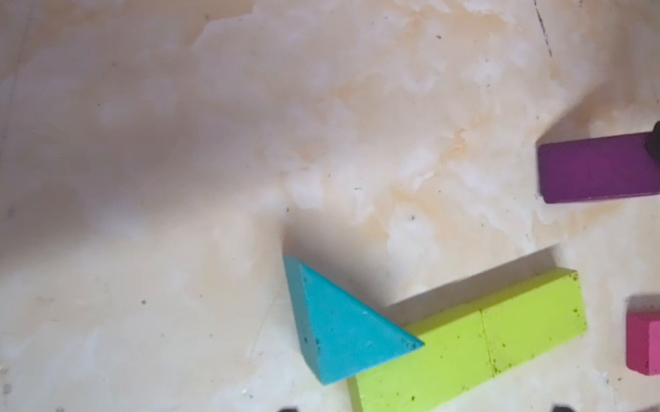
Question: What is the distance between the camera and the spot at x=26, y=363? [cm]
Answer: Around 16.5 centimetres

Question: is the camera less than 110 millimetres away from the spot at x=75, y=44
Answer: No

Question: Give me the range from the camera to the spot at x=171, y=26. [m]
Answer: Around 0.176 metres

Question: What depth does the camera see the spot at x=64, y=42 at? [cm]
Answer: Around 16.8 centimetres

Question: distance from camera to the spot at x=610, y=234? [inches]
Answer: Around 9.2 inches

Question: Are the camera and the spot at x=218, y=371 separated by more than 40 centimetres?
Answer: No

